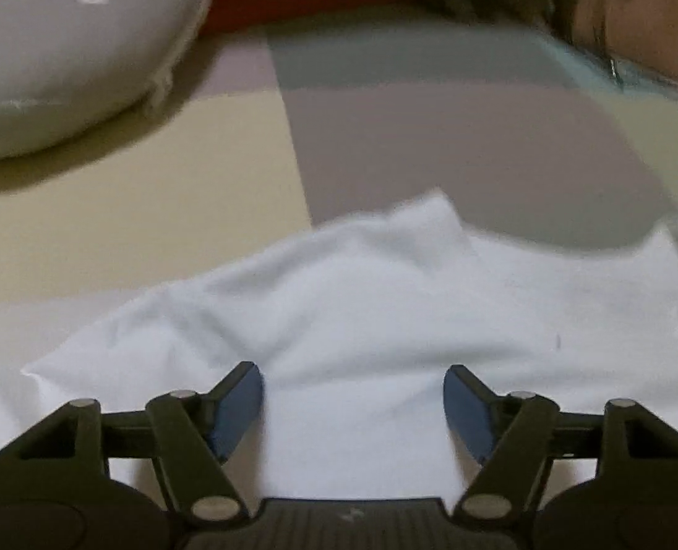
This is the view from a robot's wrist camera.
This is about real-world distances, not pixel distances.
Between pixel x=672, y=355 and pixel x=231, y=213, the distance is 21 cm.
From the lens, pixel x=562, y=108 is about 29 cm away.
Of pixel x=231, y=213 and pixel x=549, y=374, the shallower in depth is pixel x=549, y=374.
